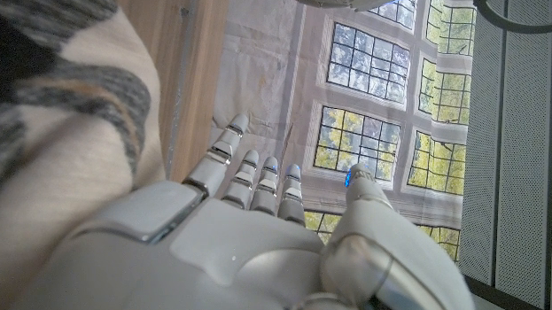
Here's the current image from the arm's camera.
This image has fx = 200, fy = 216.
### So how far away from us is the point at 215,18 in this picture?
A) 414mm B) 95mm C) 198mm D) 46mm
A) 414mm

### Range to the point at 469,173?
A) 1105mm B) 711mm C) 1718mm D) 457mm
A) 1105mm

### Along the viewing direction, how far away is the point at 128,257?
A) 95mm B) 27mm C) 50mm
C) 50mm

